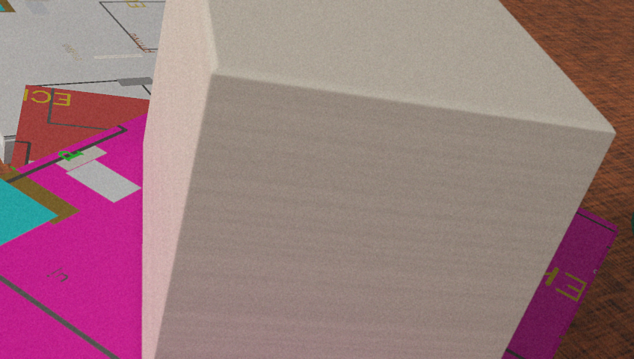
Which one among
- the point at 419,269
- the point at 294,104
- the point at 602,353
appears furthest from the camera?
the point at 602,353

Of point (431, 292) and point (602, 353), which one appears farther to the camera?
point (602, 353)

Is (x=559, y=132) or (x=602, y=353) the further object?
(x=602, y=353)

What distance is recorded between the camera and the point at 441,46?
0.129m

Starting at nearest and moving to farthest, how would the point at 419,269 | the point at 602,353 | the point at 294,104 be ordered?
the point at 294,104, the point at 419,269, the point at 602,353

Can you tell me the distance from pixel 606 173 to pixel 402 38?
0.267m

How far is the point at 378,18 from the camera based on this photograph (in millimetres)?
133

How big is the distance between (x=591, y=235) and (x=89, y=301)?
0.459 ft

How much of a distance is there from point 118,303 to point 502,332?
0.074 meters

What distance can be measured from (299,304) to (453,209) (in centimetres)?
2.8

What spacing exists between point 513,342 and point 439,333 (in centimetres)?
5.0

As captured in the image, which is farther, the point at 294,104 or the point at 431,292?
the point at 431,292

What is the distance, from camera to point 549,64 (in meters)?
0.135

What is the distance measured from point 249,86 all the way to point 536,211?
0.164 ft

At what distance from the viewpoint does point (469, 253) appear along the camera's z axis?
128 millimetres

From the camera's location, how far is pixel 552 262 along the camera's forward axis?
21.2 centimetres

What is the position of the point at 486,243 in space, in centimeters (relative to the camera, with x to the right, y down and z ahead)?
(2.6, 1.0, 12.7)

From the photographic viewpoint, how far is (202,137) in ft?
0.354

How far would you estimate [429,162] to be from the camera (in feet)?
0.383

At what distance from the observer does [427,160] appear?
0.382ft

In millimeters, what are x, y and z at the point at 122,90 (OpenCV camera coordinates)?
(-72, -33, 301)

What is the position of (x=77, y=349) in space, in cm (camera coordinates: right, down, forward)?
(-4.3, 3.1, 14.8)

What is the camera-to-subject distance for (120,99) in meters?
0.251
